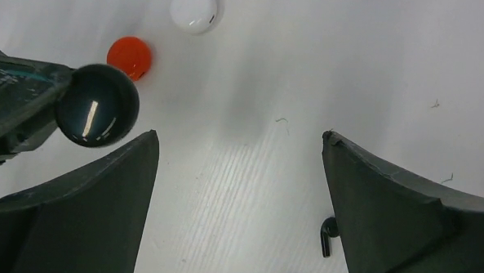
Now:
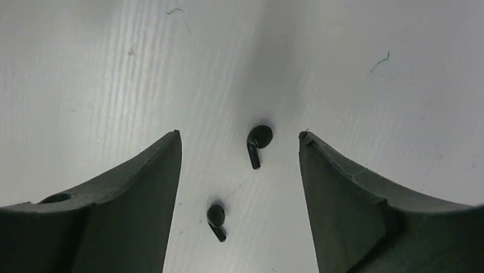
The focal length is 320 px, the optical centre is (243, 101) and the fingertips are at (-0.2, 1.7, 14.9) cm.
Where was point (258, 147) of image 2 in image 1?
[329, 235]
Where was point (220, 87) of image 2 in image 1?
[305, 179]
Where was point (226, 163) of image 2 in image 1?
[300, 249]
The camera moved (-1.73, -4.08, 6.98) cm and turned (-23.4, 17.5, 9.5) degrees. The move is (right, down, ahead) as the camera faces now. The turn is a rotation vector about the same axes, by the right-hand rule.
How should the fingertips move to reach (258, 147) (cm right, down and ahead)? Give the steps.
In image 1: (329, 235)
Lens distortion: small
Without the rotation = (329, 235) rotated by (23.4, -17.5, -9.5) degrees = (234, 88)
Disparity in y = 88 - 147 = -59 px
Pixels from centre = 88 - 101 = -13 px
Depth = (focal length * move down - pixels from centre * move ahead) / disparity = (320 * (-4.08) - (-13) * 6.98) / (-59) = (-1305.6 - (-90.74)) / (-59) = -1214.86 / (-59) = 20.6 cm
Right of the camera = (x - centre x) * depth / focal length = (258 - 243) * 20.6 / 320 = 1.0 cm
Down from the camera = (y - centre y) * depth / focal length = (147 - 101) * 20.6 / 320 = 3.0 cm
From the fingertips = (right, down, depth) - fingertips = (1.0, 3.0, 20.6) - (-0.2, 1.7, 14.9) = (1.2, 1.3, 5.7) cm
Between the fingers? no
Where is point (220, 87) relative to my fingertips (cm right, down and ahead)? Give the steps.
In image 1: (305, 179)
Lens distortion: small
Without the rotation = (305, 179) rotated by (23.4, -17.5, -9.5) degrees = (206, 43)
Disparity in y = 43 - 87 = -44 px
Pixels from centre = 43 - 101 = -58 px
Depth = (focal length * move down - pixels from centre * move ahead) / disparity = (320 * (-4.08) - (-58) * 6.98) / (-44) = (-1305.6 - (-404.84)) / (-44) = -900.76 / (-44) = 20.5 cm
Right of the camera = (x - centre x) * depth / focal length = (220 - 243) * 20.5 / 320 = -1.5 cm
Down from the camera = (y - centre y) * depth / focal length = (87 - 101) * 20.5 / 320 = -0.9 cm
From the fingertips = (right, down, depth) - fingertips = (-1.5, -0.9, 20.5) - (-0.2, 1.7, 14.9) = (-1.3, -2.6, 5.6) cm
Between the fingers? no
